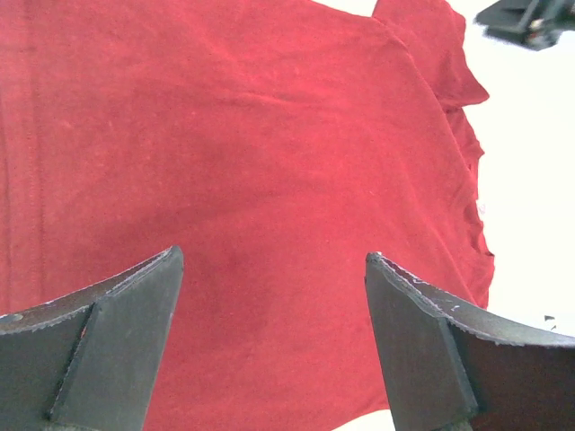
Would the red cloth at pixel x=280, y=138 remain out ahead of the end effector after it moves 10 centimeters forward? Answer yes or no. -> Yes.
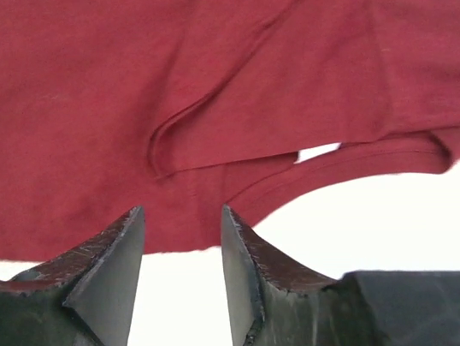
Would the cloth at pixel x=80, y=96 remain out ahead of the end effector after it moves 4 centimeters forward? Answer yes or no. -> Yes.
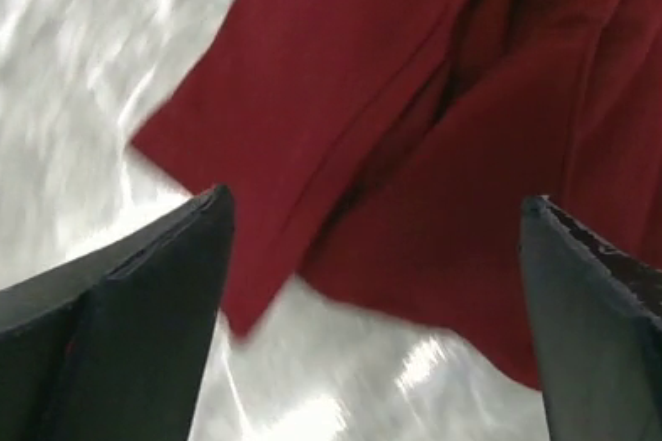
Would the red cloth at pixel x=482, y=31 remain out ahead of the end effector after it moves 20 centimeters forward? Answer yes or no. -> No.
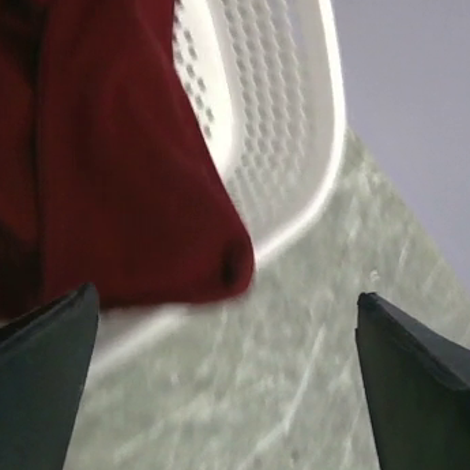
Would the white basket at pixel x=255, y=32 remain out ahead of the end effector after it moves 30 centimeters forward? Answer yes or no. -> No.
